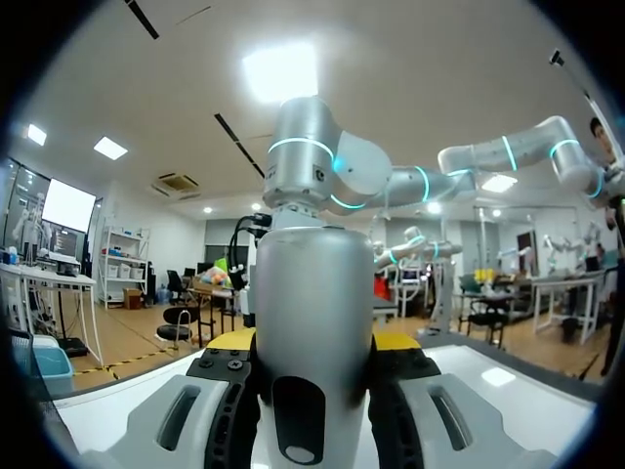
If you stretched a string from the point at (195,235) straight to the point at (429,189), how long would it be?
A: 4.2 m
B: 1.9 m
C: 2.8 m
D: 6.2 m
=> D
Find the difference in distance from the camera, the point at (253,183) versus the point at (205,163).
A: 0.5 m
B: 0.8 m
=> B
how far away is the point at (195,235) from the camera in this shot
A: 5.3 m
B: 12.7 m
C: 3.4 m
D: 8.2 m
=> A
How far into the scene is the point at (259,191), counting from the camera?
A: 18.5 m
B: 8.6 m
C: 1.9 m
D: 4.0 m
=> D
